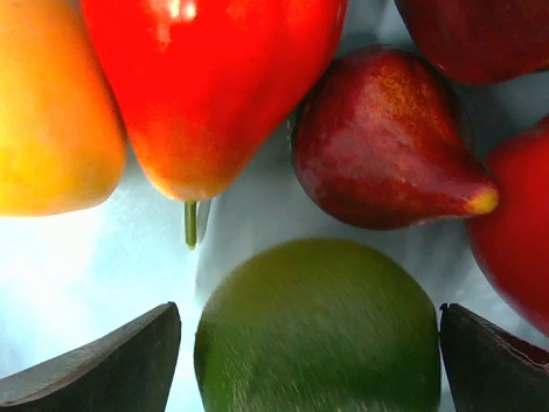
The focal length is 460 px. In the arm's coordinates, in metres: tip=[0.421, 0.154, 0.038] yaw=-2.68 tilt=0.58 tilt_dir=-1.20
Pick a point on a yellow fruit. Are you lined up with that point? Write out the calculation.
Yellow fruit: pixel (32, 139)
Where the gripper would land: (308, 309)
Error right in the picture ≈ -0.060 m
Error up in the picture ≈ 0.056 m
Picture right, in the arm's axes = (cos(yaw), sin(yaw)) = (cos(-2.68), sin(-2.68)) = (-0.895, -0.445)
Picture up, in the arm's axes = (-sin(yaw), cos(yaw)) = (0.445, -0.895)
Move = error right · picture right + error up · picture up = -0.060 · (-0.895, -0.445) + 0.056 · (0.445, -0.895) = (0.079, -0.023) m
Goal = tip + move = (0.421, 0.154) + (0.079, -0.023) = (0.500, 0.131) m
Length of the move = √(0.079² + (-0.023)²) = 0.082 m
Lined up (within 0.02 m)? 0.082 ≥ 0.02, so no
